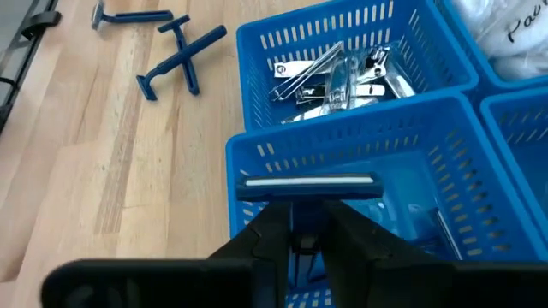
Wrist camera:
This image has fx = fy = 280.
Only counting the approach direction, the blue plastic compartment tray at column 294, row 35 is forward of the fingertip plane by 16.9 cm.
